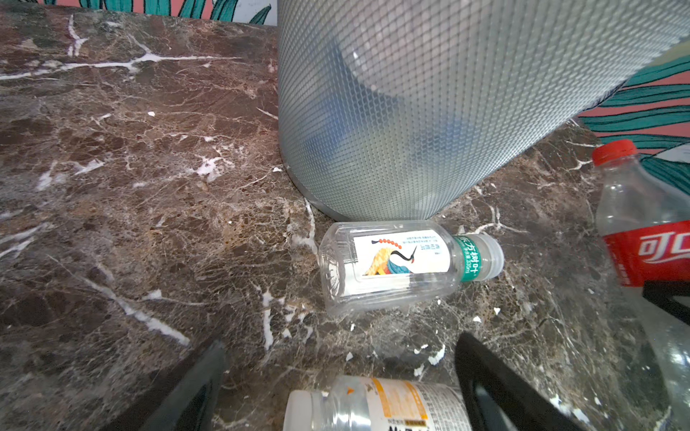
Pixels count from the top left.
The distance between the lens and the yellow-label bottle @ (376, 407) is 0.13 m.
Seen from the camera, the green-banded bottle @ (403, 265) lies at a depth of 0.17 m.
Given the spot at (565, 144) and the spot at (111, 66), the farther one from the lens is the spot at (565, 144).
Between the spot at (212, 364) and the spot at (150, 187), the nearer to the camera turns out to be the spot at (212, 364).
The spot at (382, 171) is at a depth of 0.18 m.
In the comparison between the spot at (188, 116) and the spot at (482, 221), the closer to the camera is the spot at (188, 116).
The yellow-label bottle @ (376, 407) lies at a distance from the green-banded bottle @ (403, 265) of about 0.08 m.
